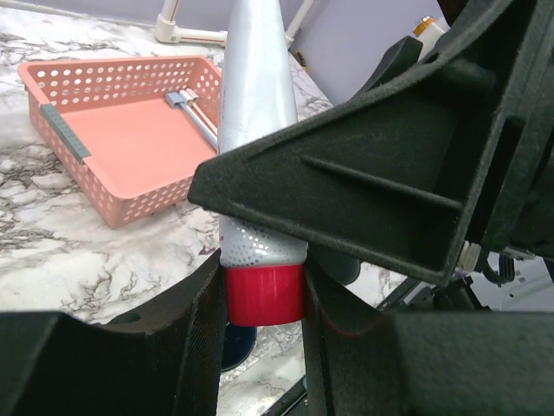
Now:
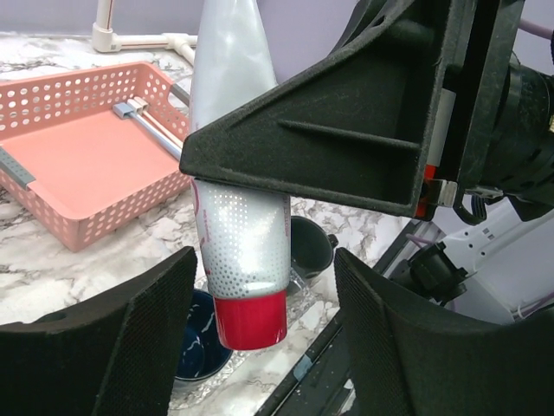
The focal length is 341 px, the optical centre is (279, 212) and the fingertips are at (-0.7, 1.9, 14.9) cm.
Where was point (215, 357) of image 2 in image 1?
[232, 353]
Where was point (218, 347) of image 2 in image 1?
[236, 345]
